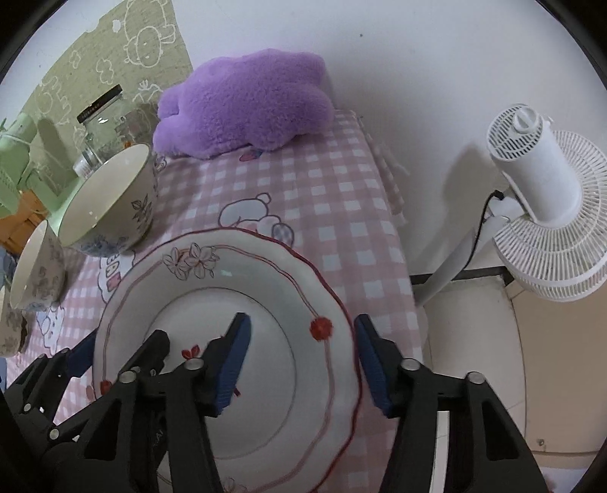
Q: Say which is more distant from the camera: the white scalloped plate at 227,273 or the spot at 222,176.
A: the spot at 222,176
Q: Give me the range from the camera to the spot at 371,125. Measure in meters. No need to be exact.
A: Maybe 0.31 m.
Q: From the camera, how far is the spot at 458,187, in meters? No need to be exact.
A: The camera is 0.40 m from the spot at 458,187.
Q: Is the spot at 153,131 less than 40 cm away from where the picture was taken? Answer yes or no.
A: yes
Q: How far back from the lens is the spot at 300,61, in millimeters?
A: The camera is 183 mm from the spot at 300,61.
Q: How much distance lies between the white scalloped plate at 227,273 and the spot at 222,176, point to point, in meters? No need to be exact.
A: Estimated: 0.13 m.
